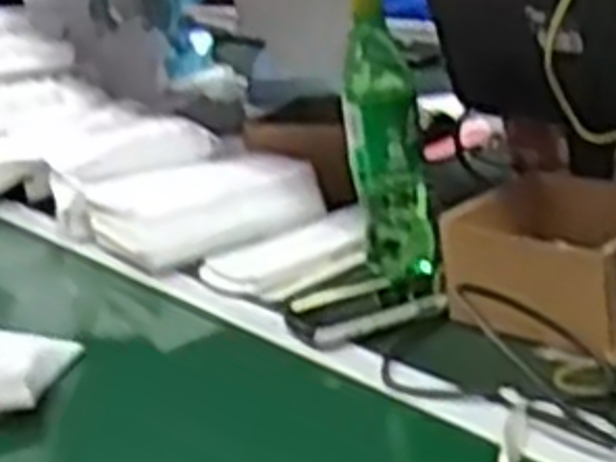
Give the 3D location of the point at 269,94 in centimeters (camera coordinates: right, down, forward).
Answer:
(-5.3, -19.1, 194.3)

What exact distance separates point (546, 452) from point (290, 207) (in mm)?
584

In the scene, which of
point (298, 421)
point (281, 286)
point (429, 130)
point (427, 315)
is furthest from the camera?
point (429, 130)

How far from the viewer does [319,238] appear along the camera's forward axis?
4.362 feet

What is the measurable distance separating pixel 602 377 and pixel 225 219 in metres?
0.521

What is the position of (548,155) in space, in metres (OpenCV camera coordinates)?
(0.267, -0.085, 1.513)

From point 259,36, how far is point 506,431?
4.289ft

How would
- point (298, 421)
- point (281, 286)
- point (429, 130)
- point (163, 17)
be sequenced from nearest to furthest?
point (281, 286) < point (298, 421) < point (429, 130) < point (163, 17)

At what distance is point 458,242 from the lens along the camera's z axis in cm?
107.4

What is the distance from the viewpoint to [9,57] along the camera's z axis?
180.2 cm

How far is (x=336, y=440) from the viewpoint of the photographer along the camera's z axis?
4.392ft

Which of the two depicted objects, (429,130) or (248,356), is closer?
(248,356)

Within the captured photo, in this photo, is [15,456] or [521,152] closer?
[15,456]

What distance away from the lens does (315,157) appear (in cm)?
154.4

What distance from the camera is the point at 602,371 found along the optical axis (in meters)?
0.943

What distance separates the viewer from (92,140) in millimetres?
1547

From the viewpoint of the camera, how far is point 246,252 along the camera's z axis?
4.300ft

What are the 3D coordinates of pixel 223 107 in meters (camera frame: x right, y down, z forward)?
(-0.117, -0.173, 1.951)

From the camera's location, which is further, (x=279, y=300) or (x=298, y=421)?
(x=298, y=421)

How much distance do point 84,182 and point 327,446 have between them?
0.406 meters

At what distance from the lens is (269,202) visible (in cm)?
138.0

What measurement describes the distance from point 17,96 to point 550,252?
2.850 feet

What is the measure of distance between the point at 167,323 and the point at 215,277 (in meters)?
0.142
